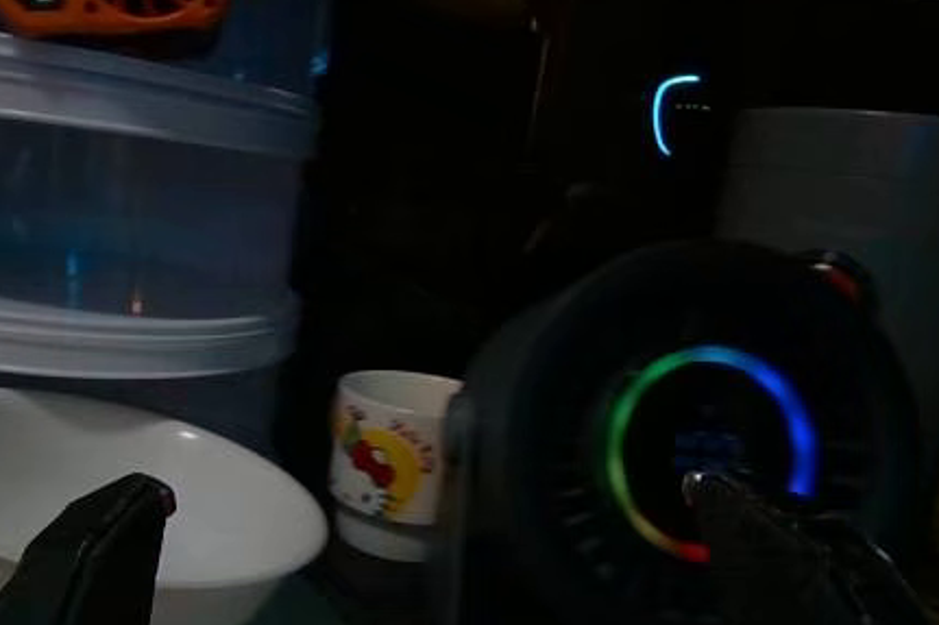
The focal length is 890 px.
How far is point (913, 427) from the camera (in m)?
0.31
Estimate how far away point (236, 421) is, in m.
0.43
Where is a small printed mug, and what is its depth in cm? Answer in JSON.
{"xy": [388, 410], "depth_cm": 43.8}
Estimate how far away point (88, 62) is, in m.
0.34
